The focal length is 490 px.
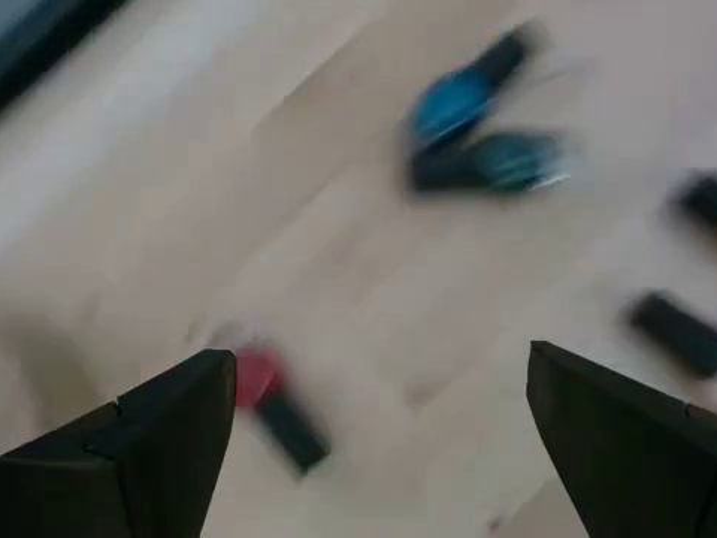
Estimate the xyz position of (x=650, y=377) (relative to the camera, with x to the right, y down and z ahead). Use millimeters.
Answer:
(103, 38, 175)

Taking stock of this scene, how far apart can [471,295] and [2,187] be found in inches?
9.31

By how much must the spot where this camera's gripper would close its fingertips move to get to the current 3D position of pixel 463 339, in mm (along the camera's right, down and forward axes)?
(35, 7, 77)

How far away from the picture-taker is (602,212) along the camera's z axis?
0.629 ft

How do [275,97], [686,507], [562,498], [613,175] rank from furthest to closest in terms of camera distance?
[275,97]
[613,175]
[562,498]
[686,507]

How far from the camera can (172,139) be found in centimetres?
22.9

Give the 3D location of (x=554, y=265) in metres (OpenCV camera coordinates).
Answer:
(0.075, -0.001, 0.189)

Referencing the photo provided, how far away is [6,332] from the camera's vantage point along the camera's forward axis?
19.3 centimetres

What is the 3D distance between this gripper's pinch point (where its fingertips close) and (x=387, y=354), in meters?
0.081

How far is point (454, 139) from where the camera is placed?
197 millimetres

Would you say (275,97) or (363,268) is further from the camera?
(275,97)

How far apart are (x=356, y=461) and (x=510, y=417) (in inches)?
2.32

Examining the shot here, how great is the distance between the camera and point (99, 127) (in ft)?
0.777

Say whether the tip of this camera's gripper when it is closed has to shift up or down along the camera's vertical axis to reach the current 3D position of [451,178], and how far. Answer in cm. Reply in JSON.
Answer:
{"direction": "up", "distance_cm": 5.5}

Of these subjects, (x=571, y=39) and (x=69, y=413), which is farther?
(x=571, y=39)

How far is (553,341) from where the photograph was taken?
182 millimetres

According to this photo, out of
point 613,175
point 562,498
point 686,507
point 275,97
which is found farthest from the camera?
point 275,97

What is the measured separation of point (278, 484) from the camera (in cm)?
18.3

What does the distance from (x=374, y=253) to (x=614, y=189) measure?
0.319 ft

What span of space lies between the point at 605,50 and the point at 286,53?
14.1 cm

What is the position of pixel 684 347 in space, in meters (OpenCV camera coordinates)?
(0.108, 0.026, 0.164)

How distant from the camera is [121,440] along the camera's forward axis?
0.200 feet

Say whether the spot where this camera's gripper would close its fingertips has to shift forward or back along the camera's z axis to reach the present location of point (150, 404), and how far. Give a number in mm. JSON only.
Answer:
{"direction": "back", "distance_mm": 38}

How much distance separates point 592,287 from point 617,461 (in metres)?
0.120

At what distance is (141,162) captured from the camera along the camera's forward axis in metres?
0.228

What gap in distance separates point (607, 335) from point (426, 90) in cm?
12.5

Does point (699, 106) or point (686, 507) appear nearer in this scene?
point (686, 507)
